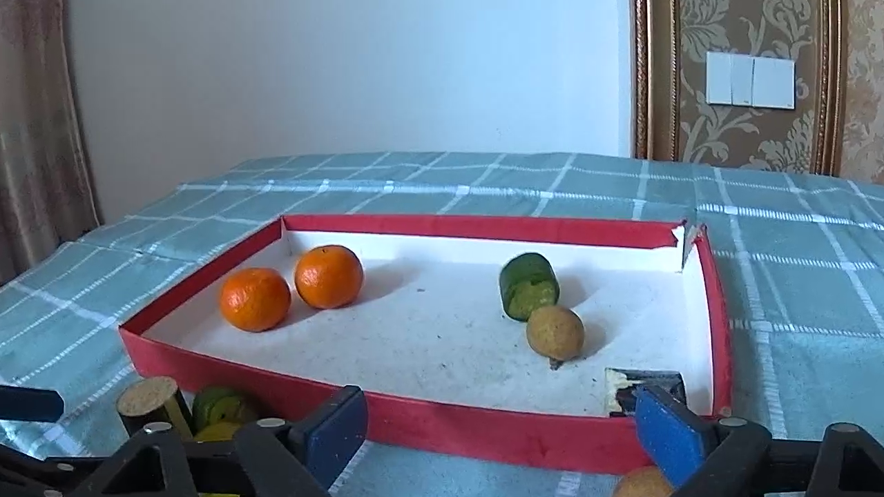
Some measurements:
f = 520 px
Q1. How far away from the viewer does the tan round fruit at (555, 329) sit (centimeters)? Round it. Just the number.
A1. 25

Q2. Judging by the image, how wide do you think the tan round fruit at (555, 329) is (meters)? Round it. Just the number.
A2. 0.03

